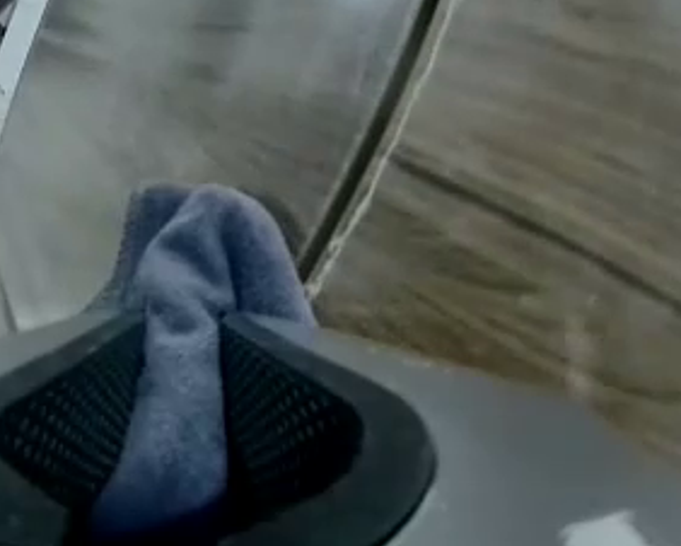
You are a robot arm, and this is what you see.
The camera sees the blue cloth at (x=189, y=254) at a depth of 4.3 inches.
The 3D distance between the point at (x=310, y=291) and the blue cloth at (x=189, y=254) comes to 1.5 inches.
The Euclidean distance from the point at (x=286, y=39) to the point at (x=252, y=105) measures 1.0 inches.
